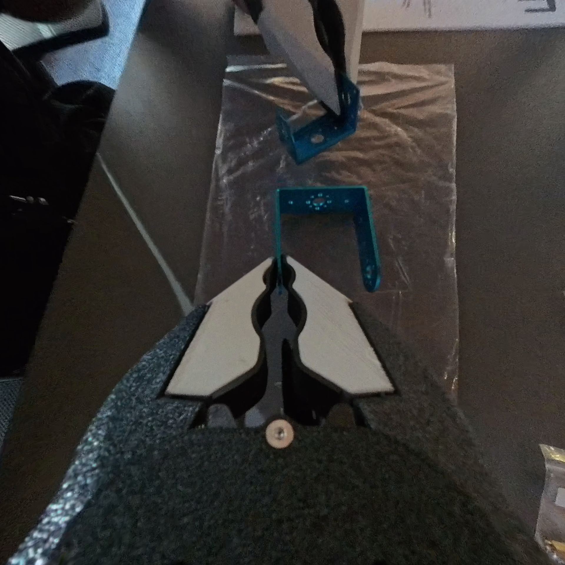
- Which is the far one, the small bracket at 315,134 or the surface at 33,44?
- The surface at 33,44
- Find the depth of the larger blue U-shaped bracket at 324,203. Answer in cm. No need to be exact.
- 16 cm
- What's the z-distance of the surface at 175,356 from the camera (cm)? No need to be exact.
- 7 cm
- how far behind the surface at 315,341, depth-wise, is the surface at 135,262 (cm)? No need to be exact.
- 9 cm
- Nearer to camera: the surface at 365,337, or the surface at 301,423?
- The surface at 365,337
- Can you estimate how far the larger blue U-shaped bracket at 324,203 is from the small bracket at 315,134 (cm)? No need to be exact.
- 5 cm
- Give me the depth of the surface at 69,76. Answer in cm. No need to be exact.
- 107 cm
